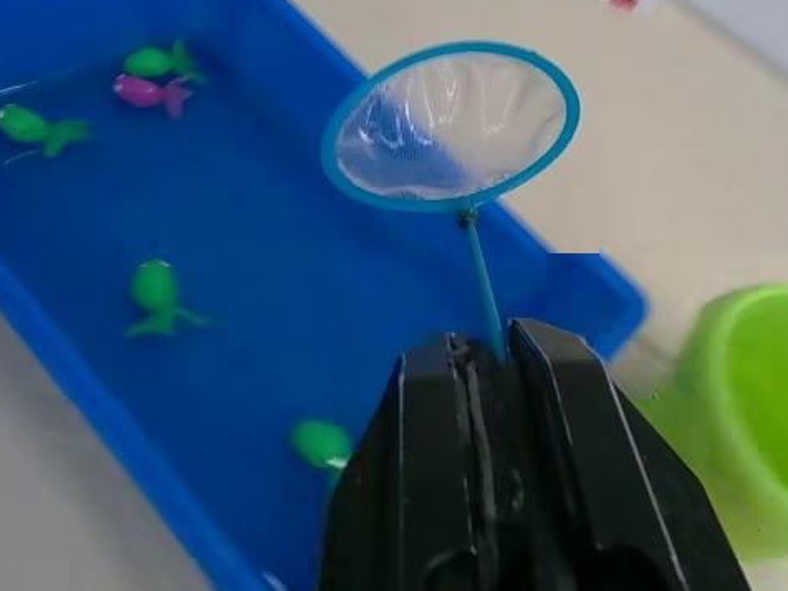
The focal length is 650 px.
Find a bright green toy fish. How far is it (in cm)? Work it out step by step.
Pixel: (151, 62)
Edges: (130, 56), (194, 61)
Span in the image = sqrt((194 - 130)^2 + (61 - 56)^2) = 64 px
True span ≈ 3.6 cm
Distance = focal length * true span / span in the image = 650 * 3.6 / 64 = 36.6 cm
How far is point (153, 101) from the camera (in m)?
0.369
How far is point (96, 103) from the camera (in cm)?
35.9
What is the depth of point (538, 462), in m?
0.067
